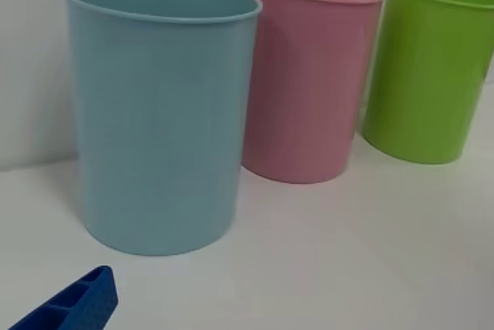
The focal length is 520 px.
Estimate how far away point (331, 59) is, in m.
0.552
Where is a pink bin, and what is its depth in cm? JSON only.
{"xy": [312, 54], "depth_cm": 54.3}
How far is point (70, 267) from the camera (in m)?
0.441
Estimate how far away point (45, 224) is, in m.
0.486
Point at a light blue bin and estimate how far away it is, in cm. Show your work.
Pixel: (160, 92)
Endpoints: (76, 115), (245, 115)
Size in the image = 245 - 76 = 169 px
Actual size ≈ 14.1 cm
Depth = focal length · actual size / size in the image = 520 · 14.1 / 169 = 43.4 cm
